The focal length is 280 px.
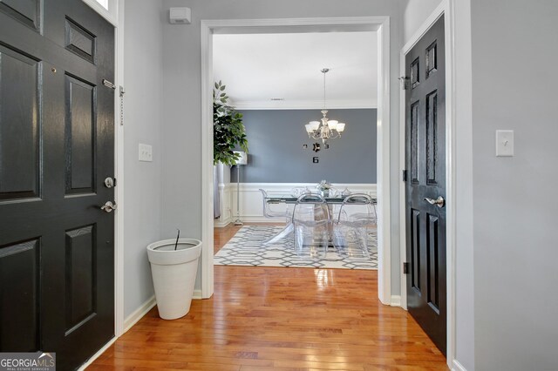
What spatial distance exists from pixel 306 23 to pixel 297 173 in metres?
4.33

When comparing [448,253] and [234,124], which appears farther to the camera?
[234,124]

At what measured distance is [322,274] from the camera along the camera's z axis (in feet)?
9.92

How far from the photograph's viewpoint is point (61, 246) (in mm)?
1402

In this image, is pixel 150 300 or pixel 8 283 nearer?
pixel 8 283

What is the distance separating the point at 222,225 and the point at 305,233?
2218 mm

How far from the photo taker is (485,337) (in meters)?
1.34

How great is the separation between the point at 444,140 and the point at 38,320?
2253 mm

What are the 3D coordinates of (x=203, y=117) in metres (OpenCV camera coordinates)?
(-0.64, -0.58, 2.40)

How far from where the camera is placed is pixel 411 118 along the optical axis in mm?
2123

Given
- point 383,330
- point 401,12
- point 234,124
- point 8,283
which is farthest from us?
point 234,124

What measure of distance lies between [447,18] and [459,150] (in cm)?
73

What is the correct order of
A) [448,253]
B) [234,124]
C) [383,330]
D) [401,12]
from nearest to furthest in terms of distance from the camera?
[448,253], [383,330], [401,12], [234,124]

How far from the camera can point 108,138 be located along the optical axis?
1745mm

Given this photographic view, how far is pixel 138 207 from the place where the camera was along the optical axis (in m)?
2.06

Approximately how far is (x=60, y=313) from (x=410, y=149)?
7.84 ft

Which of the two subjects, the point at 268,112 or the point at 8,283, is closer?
the point at 8,283

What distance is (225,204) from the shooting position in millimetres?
6191

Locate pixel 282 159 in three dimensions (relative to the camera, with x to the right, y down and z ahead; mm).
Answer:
(71, -600, 6562)

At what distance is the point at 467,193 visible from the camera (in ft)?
4.54

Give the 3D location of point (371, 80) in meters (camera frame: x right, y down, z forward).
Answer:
(1.67, -1.89, 5.07)

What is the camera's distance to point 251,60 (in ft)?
13.7

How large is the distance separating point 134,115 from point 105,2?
0.69 meters
